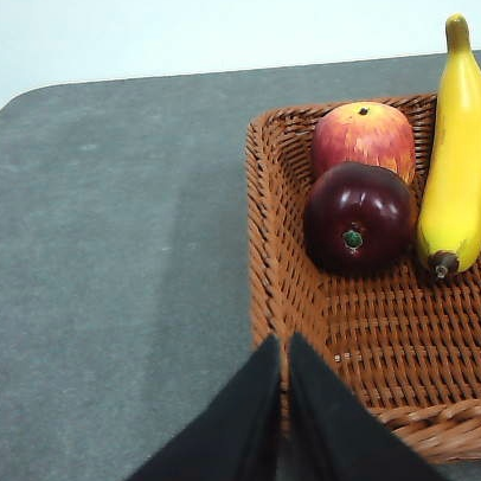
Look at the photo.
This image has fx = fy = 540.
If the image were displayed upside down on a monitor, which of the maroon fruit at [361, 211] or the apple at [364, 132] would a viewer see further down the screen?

the apple

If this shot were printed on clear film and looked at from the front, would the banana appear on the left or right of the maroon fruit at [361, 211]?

right

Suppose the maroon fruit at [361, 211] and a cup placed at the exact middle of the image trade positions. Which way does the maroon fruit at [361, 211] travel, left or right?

left

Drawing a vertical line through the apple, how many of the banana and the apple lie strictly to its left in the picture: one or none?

none

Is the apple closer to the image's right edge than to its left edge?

yes

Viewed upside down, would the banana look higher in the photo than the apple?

yes

